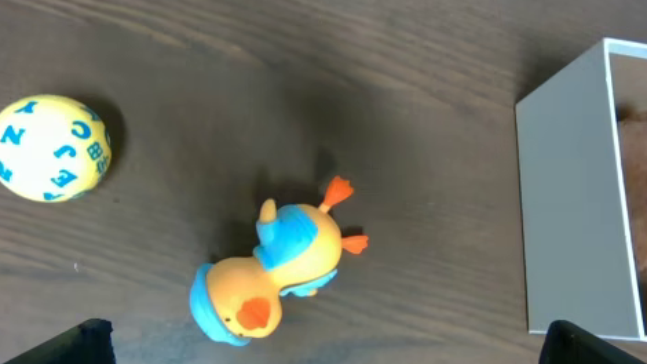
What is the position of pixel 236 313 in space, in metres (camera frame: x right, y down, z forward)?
(-0.049, 0.074, 0.252)

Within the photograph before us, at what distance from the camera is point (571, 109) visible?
314mm

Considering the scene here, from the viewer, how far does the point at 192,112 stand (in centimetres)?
33.0

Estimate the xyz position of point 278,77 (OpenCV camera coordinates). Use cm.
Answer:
(-3.5, -8.1, 35.0)

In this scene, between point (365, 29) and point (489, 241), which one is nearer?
point (489, 241)

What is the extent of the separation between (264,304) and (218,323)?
0.093 ft

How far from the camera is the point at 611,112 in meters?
0.277

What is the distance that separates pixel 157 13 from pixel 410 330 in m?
0.305

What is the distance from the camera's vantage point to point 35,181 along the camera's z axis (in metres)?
0.250

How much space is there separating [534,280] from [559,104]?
0.131 metres

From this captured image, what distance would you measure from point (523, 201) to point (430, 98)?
0.112 m

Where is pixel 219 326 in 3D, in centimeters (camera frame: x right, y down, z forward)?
(-5.9, 8.2, 25.4)

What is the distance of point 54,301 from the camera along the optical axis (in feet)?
0.919

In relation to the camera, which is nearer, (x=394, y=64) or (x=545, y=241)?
(x=545, y=241)

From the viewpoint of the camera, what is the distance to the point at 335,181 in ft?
0.942

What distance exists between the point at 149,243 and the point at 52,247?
0.197ft

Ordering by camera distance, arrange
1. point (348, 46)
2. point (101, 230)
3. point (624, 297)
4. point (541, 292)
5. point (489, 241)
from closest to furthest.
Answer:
point (624, 297)
point (101, 230)
point (541, 292)
point (489, 241)
point (348, 46)

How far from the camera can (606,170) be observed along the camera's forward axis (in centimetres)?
27.4

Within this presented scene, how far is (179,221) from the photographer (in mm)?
307

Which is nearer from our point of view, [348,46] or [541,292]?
[541,292]

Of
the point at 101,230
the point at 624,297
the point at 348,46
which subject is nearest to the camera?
the point at 624,297

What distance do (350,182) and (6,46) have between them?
0.268 meters

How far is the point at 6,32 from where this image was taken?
0.322 m
